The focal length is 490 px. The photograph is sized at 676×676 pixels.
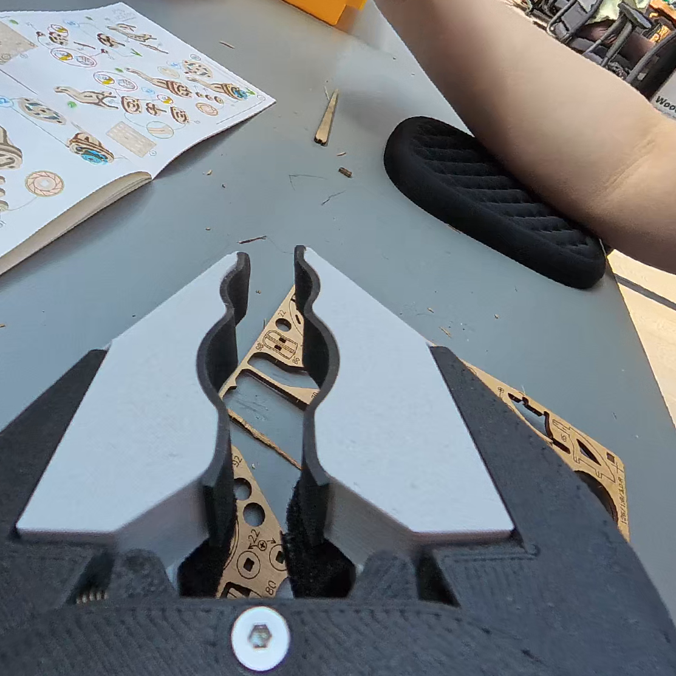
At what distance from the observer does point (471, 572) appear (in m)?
0.065

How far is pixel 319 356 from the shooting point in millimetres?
104

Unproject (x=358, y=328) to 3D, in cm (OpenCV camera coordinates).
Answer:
(0.3, -0.3, 10.2)

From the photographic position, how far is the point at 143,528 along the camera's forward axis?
0.065 meters

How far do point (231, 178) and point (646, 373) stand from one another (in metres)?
0.290

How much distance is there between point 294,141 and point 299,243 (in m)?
0.105

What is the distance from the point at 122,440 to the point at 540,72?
39.7 centimetres

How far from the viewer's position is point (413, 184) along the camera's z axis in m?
0.341

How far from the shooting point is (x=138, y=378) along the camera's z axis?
8.5cm

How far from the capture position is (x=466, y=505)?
0.072 m

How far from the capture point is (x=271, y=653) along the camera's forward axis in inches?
2.16

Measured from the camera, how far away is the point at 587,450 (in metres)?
0.257

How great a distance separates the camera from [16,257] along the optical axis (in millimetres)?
173

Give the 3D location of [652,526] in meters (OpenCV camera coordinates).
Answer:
(0.144, 0.085, 0.260)

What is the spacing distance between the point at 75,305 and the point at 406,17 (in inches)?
13.25

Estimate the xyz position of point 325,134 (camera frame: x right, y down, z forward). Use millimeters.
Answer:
(-11, -148, 341)
